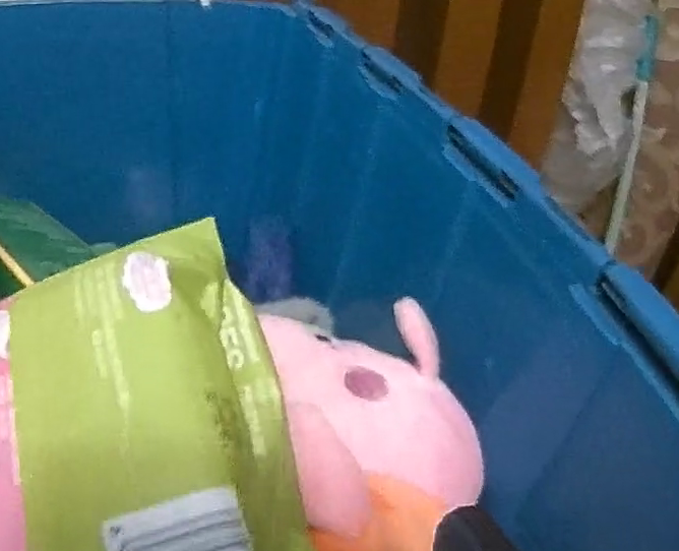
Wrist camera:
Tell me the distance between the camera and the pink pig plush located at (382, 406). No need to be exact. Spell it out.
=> Two hundred three millimetres
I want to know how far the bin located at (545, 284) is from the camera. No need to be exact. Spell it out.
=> Two hundred nineteen millimetres
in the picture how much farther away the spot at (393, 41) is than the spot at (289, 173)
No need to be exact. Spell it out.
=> Two hundred twenty-six millimetres
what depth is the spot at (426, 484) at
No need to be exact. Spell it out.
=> One hundred eighty-eight millimetres
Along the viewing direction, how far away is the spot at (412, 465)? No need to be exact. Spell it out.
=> One hundred ninety millimetres
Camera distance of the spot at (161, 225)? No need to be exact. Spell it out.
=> Five hundred eighty-six millimetres
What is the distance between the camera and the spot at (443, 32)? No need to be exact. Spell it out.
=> Seven hundred twenty-seven millimetres
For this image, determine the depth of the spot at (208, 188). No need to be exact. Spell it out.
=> Five hundred eighty millimetres
